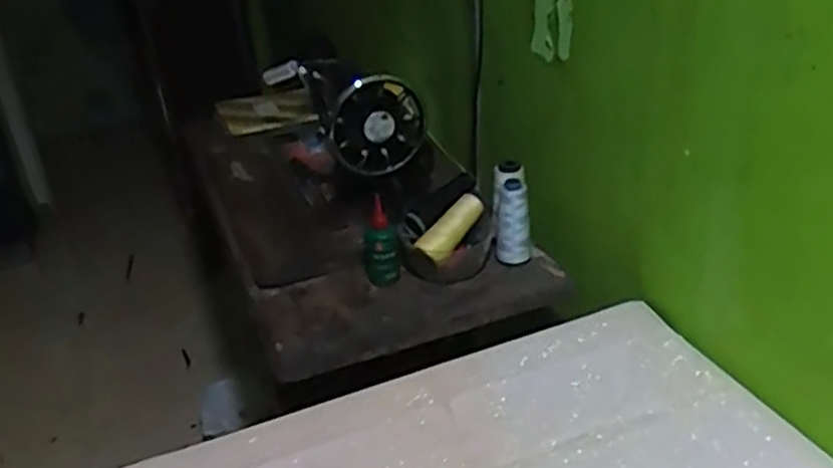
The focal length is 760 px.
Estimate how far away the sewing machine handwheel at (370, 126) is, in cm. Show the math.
Edges: (374, 74), (374, 177)
True size ~ 13.7 cm
Size in the image = 177 - 74 = 103 px
Distance from the camera = focal length * true size / size in the image = 760 * 13.7 / 103 = 101.1 cm
